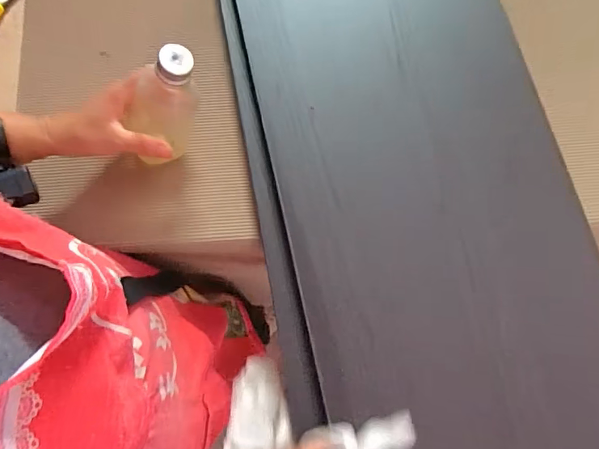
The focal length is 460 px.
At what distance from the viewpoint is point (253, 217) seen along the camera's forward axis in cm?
53.2

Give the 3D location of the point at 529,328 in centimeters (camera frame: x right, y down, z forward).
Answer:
(23.9, 10.8, 49.2)

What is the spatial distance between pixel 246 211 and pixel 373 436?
269mm

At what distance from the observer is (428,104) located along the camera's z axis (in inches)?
22.79

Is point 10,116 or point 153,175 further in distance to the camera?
point 153,175

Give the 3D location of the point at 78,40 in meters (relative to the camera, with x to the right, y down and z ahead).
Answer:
(-0.276, -0.229, 0.550)

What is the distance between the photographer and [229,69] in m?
0.566

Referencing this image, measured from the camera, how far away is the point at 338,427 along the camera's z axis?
0.429 metres

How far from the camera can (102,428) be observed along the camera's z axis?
271mm

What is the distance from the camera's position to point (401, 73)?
586 mm

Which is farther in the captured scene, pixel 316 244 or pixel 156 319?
pixel 316 244

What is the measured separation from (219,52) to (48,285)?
0.374m

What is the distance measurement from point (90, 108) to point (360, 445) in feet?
1.327

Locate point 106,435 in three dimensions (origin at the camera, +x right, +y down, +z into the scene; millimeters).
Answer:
(-118, 129, 272)

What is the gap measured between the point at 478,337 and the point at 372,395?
0.129 m

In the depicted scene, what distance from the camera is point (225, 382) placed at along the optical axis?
58.8 centimetres

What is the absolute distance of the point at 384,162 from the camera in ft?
1.833

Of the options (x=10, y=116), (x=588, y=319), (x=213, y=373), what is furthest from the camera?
(x=213, y=373)

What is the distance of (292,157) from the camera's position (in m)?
0.532

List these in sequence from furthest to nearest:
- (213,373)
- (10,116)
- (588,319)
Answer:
(213,373) > (588,319) > (10,116)

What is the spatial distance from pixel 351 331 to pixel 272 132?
244 millimetres

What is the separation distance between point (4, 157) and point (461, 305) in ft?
1.598

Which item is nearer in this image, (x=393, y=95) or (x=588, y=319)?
(x=588, y=319)
